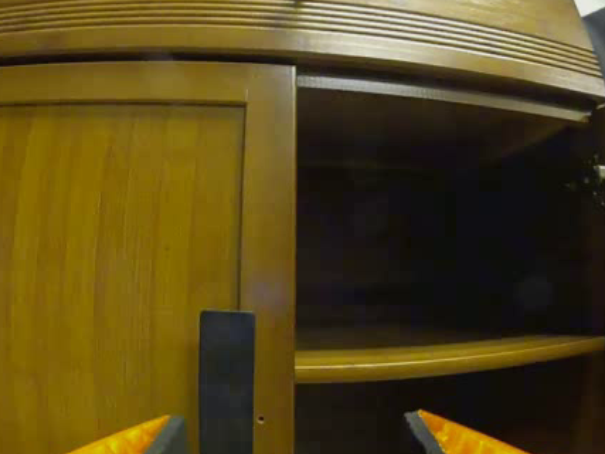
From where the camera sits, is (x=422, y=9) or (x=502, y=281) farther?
(x=502, y=281)

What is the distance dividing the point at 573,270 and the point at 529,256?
0.082 metres

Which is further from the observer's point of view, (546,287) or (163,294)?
(546,287)

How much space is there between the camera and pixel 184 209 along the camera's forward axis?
0.276 m

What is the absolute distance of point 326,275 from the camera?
648 mm

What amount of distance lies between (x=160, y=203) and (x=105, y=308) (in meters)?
0.084

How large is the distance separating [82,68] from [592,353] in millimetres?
495

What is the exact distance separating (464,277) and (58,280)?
53.5cm

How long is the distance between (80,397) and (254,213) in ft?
0.589

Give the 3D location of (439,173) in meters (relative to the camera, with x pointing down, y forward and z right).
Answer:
(-0.087, 0.642, 0.203)

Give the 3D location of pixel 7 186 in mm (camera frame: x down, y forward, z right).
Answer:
(-29, 260, -200)

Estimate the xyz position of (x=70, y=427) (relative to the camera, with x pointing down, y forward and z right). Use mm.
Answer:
(153, 245, -152)

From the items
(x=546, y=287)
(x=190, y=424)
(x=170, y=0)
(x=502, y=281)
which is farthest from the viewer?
(x=502, y=281)

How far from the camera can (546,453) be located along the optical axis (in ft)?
1.259

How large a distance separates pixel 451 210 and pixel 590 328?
0.349 meters

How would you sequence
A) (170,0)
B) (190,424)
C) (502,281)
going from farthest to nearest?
(502,281), (170,0), (190,424)

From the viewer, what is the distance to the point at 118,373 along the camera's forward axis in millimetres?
256

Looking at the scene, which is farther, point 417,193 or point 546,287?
point 417,193

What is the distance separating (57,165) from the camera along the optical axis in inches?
10.52

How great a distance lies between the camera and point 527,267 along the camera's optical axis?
46.2cm

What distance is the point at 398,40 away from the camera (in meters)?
0.310

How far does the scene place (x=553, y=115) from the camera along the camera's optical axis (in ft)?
1.094

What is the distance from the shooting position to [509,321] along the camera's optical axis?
0.489 metres
